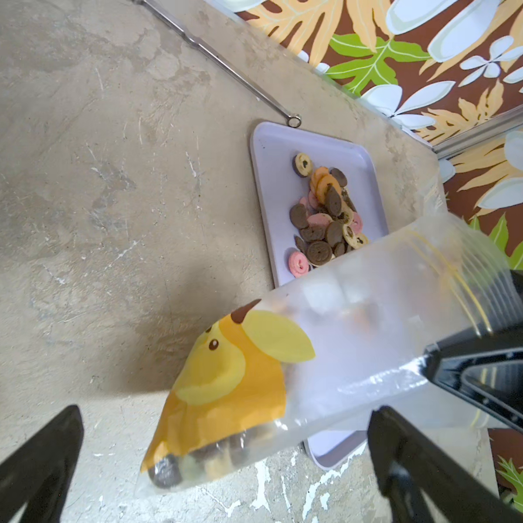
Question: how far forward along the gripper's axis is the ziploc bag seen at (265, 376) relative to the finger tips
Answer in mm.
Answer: About 56 mm.

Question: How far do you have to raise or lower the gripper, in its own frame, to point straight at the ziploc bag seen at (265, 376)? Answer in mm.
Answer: Down: 41 mm.

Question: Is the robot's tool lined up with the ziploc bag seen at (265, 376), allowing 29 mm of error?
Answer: No.

